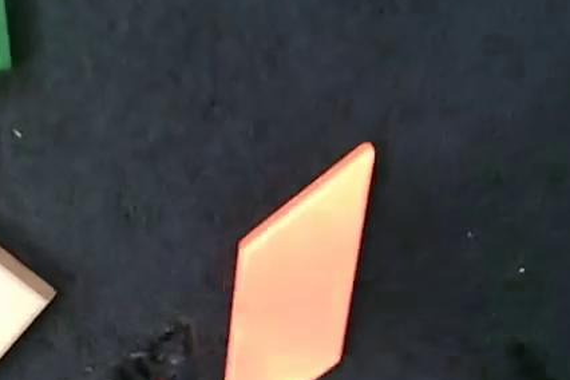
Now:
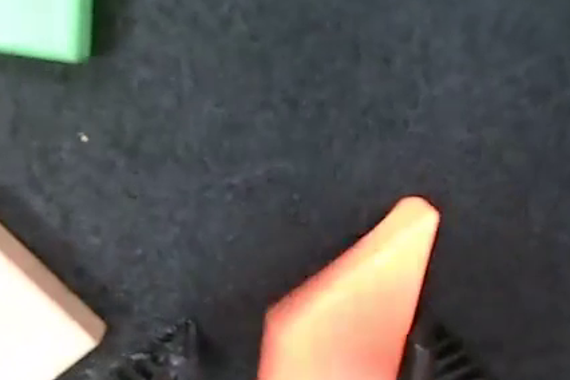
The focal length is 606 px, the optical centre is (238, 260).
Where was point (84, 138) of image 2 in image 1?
[18, 134]
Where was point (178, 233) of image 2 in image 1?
[106, 202]
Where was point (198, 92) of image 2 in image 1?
[103, 83]
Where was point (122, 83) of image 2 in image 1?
[42, 84]
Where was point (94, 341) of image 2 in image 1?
[45, 302]
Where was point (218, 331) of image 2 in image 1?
[154, 285]
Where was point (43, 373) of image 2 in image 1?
[6, 334]
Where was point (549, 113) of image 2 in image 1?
[386, 59]
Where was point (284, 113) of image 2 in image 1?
[174, 89]
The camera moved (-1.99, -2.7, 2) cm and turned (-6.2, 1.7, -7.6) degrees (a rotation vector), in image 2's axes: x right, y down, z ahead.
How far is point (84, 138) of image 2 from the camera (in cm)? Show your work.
In image 1: (18, 134)
Lens distortion: small
With the camera's turn undone = (18, 134) rotated by (6.2, -1.7, 7.6) degrees = (14, 31)
Disparity in y = 31 - 138 = -107 px
Pixels from centre = 31 - 260 = -229 px
Depth = (focal length * move down - pixels from centre * move ahead) / disparity = (606 * (-2.7) - (-229) * 2) / (-107) = (-1636.2 - (-458)) / (-107) = -1178.2 / (-107) = 11.0 cm
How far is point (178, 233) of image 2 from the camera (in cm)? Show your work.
In image 1: (106, 202)
Lens distortion: small
With the camera's turn undone = (106, 202) rotated by (6.2, -1.7, 7.6) degrees = (98, 116)
Disparity in y = 116 - 233 = -117 px
Pixels from centre = 116 - 260 = -144 px
Depth = (focal length * move down - pixels from centre * move ahead) / disparity = (606 * (-2.7) - (-144) * 2) / (-117) = (-1636.2 - (-288)) / (-117) = -1348.2 / (-117) = 11.5 cm
